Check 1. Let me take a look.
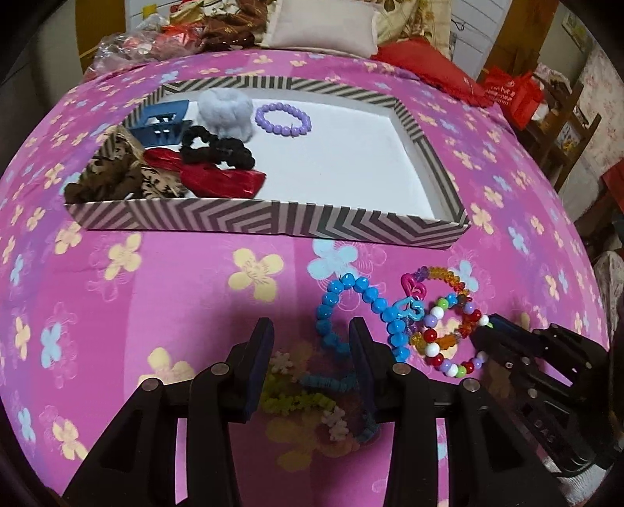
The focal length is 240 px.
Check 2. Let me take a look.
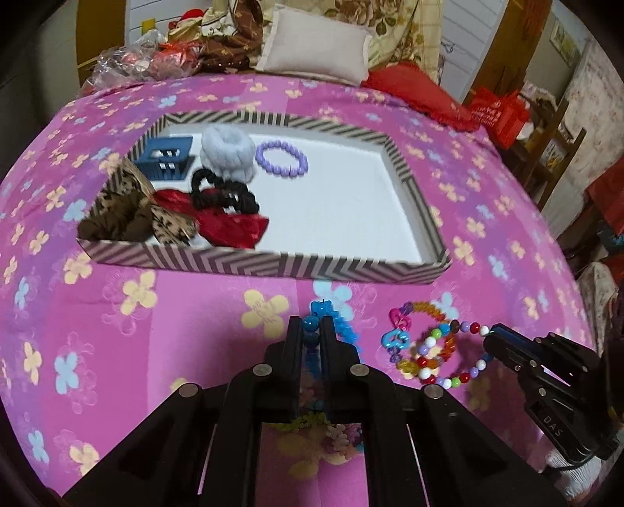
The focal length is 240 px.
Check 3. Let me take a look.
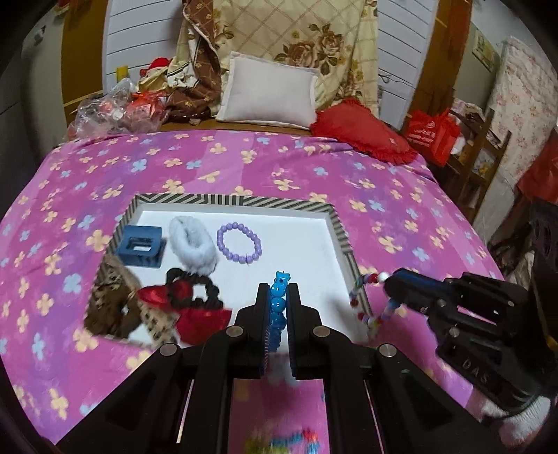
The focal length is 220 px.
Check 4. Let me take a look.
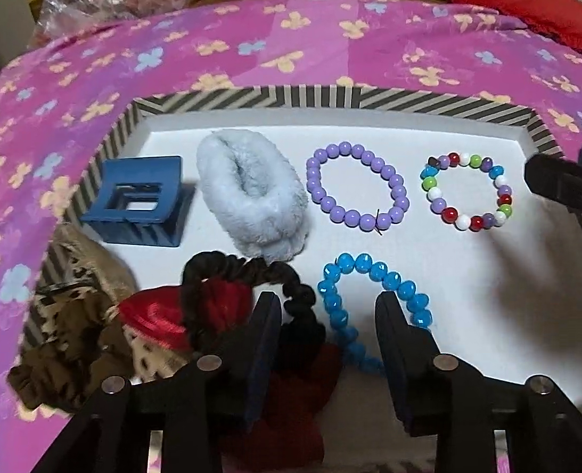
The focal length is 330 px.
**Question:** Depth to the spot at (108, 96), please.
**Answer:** 0.318 m

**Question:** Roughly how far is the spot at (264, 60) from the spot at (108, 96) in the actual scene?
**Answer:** 0.190 m

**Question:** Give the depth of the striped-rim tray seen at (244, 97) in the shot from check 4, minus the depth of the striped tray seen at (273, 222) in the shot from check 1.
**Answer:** 0.076 m

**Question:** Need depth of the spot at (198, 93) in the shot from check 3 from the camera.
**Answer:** 0.649 m

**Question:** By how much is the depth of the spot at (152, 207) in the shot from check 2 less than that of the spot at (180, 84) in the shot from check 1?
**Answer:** 0.042 m

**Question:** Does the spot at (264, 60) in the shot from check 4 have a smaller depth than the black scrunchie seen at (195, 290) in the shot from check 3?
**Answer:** no

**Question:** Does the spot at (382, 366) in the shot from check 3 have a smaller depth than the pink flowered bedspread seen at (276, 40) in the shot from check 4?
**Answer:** yes

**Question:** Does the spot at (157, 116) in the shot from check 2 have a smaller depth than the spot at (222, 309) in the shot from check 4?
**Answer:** no

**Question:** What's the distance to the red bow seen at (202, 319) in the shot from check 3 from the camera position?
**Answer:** 0.200 m

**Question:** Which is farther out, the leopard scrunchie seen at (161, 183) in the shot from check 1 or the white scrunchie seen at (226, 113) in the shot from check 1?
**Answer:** the white scrunchie

